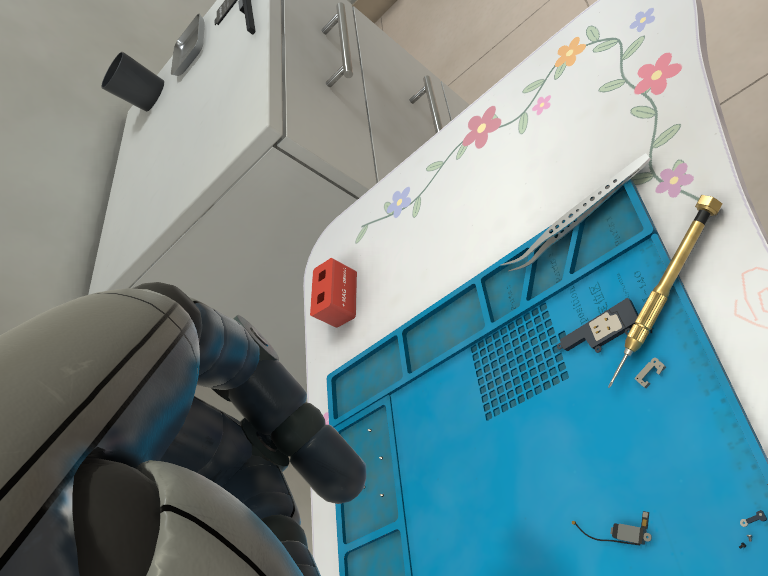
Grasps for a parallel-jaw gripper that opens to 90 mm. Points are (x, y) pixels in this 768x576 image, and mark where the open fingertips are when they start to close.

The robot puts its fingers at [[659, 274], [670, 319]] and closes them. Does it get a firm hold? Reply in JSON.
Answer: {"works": false, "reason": "slips"}

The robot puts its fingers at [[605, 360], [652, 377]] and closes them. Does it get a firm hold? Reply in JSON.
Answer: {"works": false, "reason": "off_balance"}

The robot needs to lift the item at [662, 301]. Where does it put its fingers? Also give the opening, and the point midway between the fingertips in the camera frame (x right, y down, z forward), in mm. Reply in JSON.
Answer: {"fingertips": [[642, 289], [688, 303]], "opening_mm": 31, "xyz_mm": [162, 5, 396]}

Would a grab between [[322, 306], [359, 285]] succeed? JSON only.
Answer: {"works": true}

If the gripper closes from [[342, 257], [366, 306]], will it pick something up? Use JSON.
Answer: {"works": false, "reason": "slips"}

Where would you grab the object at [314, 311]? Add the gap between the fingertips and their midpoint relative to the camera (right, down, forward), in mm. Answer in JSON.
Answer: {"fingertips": [[327, 335], [353, 258]], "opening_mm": 77, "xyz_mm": [-40, 8, 631]}

